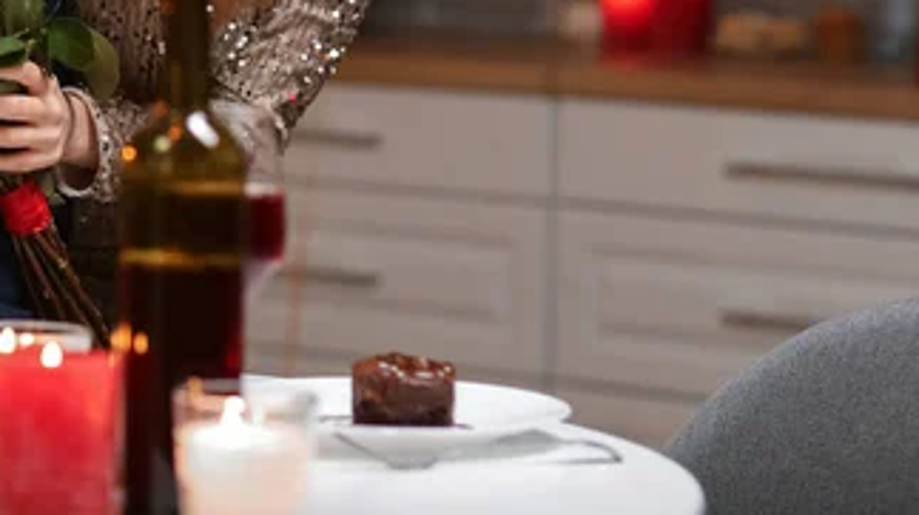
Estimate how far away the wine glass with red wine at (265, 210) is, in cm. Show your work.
Edge pixels: (259, 125), (258, 291)
True size ≈ 8.6 cm
Apparent size = √((259 − 258)² + (291 − 125)²) = 166 px
Focal length ≈ 2840 px
Distance = focal length × true size / apparent size = 2840 × 8.6 / 166 = 147.1 cm
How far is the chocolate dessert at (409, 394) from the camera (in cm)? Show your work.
Edge pixels: (351, 389), (455, 389)
True size ≈ 6.0 cm
Apparent size = 455 − 351 = 104 px
Distance = focal length × true size / apparent size = 2840 × 6.0 / 104 = 163.8 cm
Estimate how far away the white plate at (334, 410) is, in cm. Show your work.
Edge pixels: (254, 378), (569, 414)
True size ≈ 18.5 cm
Apparent size = √((569 − 254)² + (414 − 378)²) = 317 px
Distance = focal length × true size / apparent size = 2840 × 18.5 / 317 = 165.7 cm
